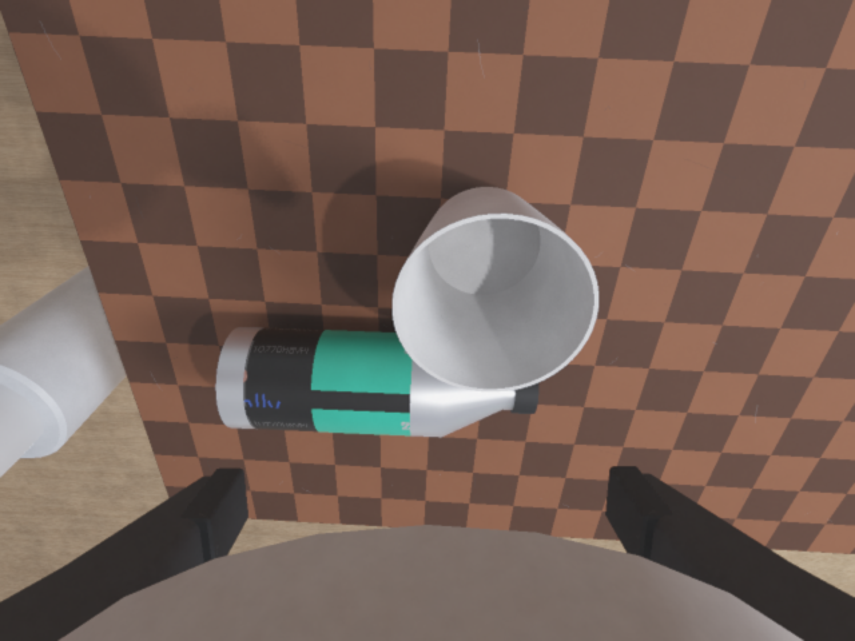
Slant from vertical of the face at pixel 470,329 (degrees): 9 deg
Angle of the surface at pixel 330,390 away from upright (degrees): 62 deg
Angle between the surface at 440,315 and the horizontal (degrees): 81 deg
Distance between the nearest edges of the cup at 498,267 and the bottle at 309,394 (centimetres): 1.5 cm
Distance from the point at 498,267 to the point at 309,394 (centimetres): 12.9 cm
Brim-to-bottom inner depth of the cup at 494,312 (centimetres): 7.5 cm
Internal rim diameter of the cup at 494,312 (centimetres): 8.6 cm
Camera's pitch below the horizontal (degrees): 59 deg
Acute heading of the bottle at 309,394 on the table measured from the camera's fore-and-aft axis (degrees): 87 deg
